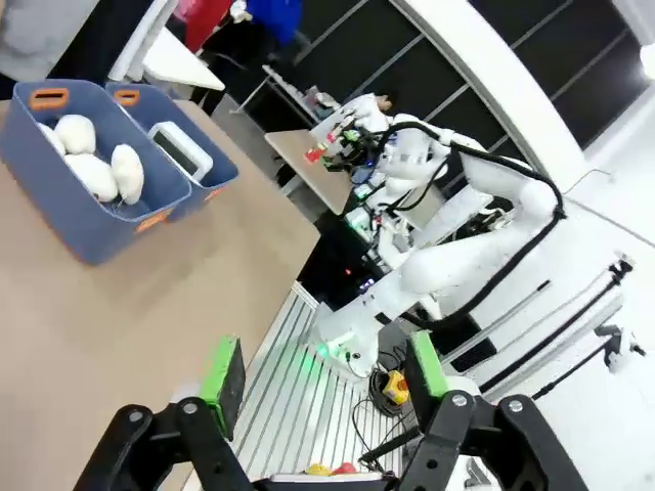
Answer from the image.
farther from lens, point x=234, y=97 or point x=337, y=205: Point x=234, y=97.
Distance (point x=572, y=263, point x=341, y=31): 3.5 m.
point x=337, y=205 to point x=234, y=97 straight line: 3.2 m.
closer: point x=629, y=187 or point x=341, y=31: Point x=629, y=187.
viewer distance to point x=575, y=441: 1.5 m.
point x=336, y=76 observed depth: 4.0 m.
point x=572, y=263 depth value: 3.0 m.
